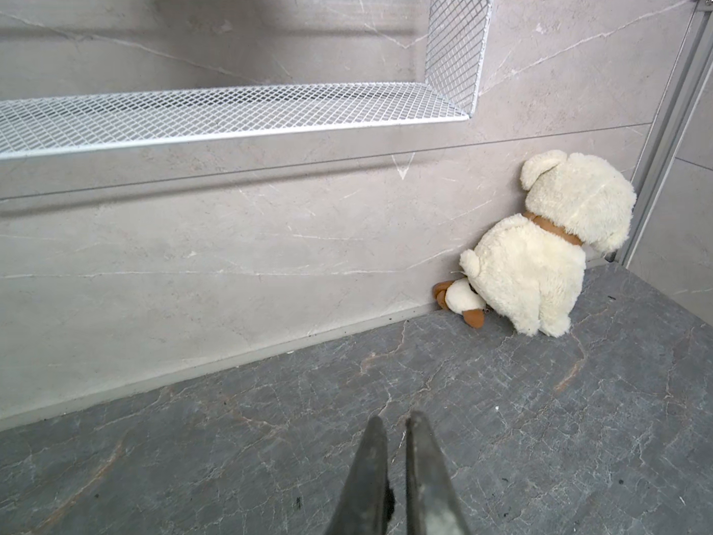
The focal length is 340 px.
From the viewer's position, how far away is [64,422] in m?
0.425

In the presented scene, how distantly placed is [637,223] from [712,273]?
0.131 m

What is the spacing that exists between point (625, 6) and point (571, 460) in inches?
20.19

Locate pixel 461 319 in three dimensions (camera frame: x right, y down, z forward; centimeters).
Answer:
(15.9, 7.1, 49.8)

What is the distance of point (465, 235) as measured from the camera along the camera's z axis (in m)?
0.503

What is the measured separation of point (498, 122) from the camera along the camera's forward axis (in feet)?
1.382

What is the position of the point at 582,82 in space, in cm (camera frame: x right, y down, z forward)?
(31.0, -23.6, 42.0)

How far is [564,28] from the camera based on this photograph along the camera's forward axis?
0.377 m

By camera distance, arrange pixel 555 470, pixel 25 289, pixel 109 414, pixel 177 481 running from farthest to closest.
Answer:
pixel 109 414 > pixel 25 289 > pixel 177 481 > pixel 555 470

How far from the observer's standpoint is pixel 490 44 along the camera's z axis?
36.8cm

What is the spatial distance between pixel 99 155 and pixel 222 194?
105 mm

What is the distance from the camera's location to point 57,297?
40.1cm

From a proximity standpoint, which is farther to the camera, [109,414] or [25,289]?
[109,414]

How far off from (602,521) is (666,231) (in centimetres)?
48.1

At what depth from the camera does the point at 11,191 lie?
0.341 meters

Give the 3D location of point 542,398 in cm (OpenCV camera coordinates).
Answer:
(22.0, 14.4, 38.9)

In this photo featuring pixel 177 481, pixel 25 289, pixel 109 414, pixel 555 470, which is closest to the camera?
pixel 555 470

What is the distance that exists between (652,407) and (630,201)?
23.2cm

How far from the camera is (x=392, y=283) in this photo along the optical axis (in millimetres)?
514

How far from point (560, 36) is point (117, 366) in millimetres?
663

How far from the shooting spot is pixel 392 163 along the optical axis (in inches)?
16.32

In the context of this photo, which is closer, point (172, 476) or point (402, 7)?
point (402, 7)
